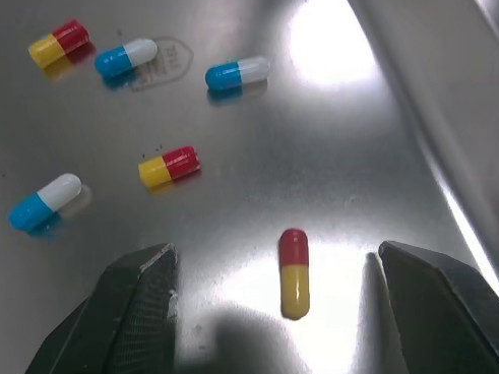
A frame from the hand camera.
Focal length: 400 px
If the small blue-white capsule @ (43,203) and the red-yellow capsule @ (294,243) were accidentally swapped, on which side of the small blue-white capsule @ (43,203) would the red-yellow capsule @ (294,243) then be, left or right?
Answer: left
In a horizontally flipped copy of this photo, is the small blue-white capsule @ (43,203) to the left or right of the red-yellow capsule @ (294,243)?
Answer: right
